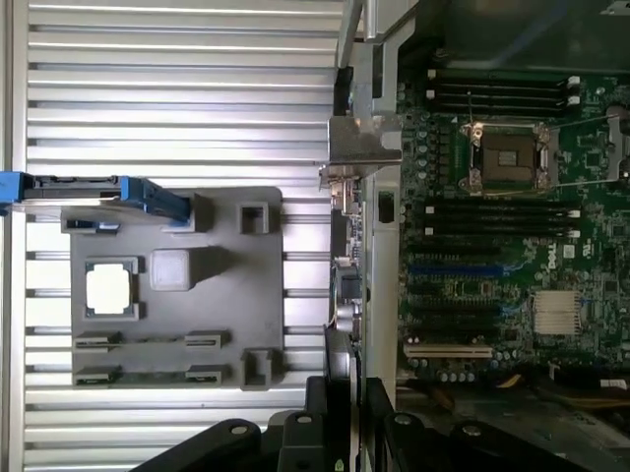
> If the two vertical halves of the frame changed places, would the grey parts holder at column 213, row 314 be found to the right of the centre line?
Yes.
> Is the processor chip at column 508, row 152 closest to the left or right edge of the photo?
Right.
